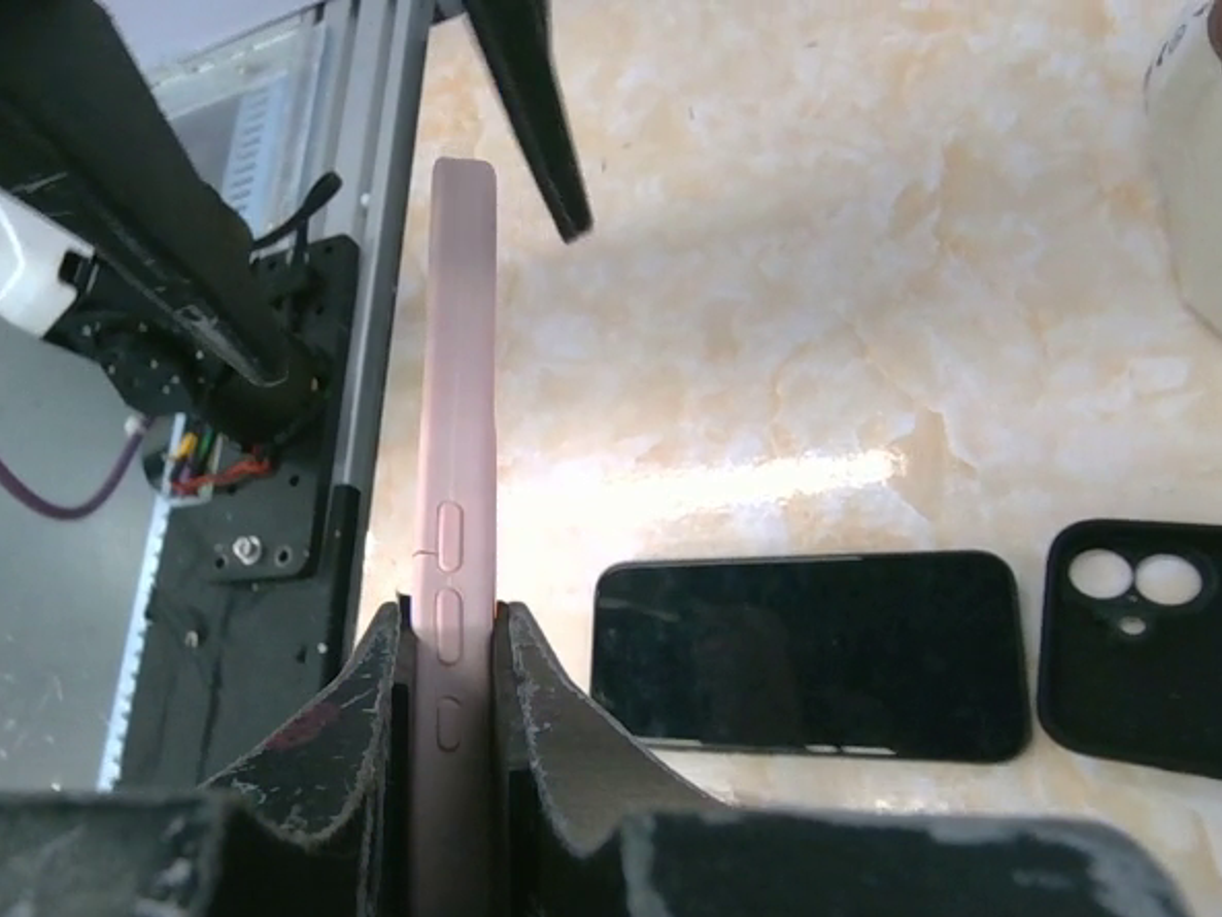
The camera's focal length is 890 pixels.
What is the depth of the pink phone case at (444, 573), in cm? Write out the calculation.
Physical size ≈ 1.2 cm
Opposite edges: (414, 573), (492, 573)
Size in the image = 492 - 414 = 78 px
Distance = focal length × physical size / size in the image = 890 × 1.2 / 78 = 13.7 cm
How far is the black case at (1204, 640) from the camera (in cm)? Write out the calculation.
Physical size ≈ 7.6 cm
Opposite edges: (1196, 774), (1212, 525)
Size in the image = √((1212 - 1196)² + (774 - 525)²) = 250 px
Distance = focal length × physical size / size in the image = 890 × 7.6 / 250 = 27.1 cm
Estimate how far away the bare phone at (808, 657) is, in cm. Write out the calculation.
Physical size ≈ 14.6 cm
Opposite edges: (594, 657), (1023, 657)
Size in the image = 1023 - 594 = 429 px
Distance = focal length × physical size / size in the image = 890 × 14.6 / 429 = 30.3 cm
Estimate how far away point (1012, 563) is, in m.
0.303
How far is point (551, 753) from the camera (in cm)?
8.6
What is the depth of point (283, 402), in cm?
44.1
